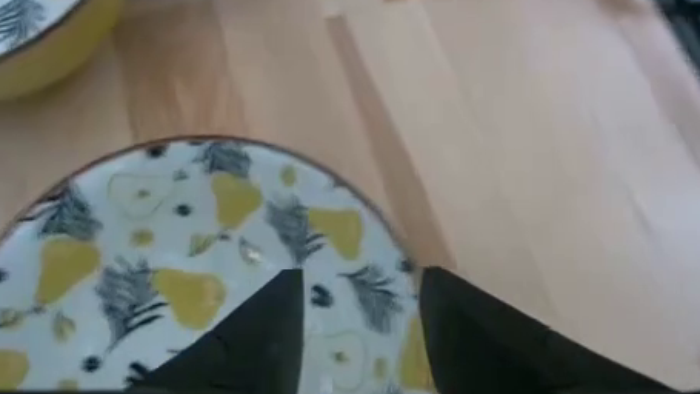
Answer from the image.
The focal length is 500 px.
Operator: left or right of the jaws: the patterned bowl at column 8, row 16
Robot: I'd say left.
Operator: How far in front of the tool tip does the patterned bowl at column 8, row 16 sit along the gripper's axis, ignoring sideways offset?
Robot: 12.8 cm more.
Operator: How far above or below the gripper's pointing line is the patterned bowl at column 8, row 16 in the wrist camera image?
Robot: Moving 6.0 cm up aligns it.
